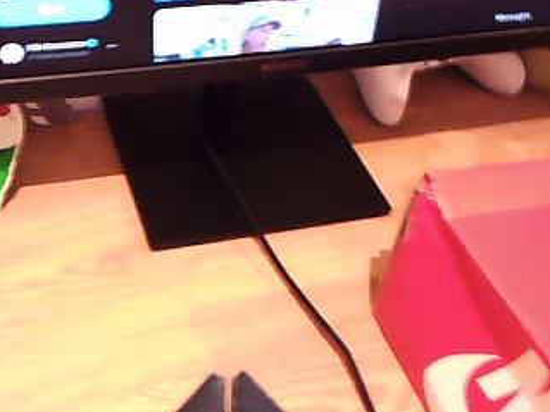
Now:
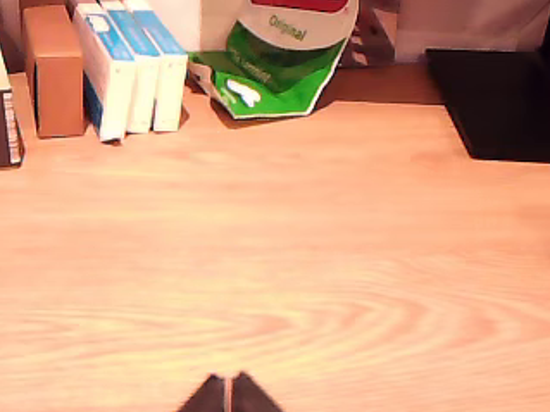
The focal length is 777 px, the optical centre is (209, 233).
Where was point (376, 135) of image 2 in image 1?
[64, 235]
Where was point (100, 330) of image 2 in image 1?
out of view
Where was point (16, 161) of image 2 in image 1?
out of view
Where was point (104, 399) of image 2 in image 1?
out of view
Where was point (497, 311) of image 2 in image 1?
out of view
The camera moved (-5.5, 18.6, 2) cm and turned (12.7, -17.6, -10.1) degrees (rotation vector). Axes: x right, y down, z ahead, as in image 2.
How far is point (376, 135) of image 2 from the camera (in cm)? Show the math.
Match in image 1: (64, 235)
Lens distortion: small
Without the rotation = (64, 235) rotated by (-12.7, 17.6, 10.1) degrees = (290, 405)
Parallax in y = 405 − 135 = 270 px
Pixels from centre = 405 − 233 = 172 px
Depth = (focal length × move down − pixels from centre × move ahead) ÷ parallax = (777 × 18.6 − 172 × 2) ÷ 270 = (14452.2 − 344) ÷ 270 = 14108.2 ÷ 270 = 52.3 cm
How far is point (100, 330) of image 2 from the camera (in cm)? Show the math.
Match in image 1: out of view, so can't triangulate
Estimated depth ≈ 34.2 cm
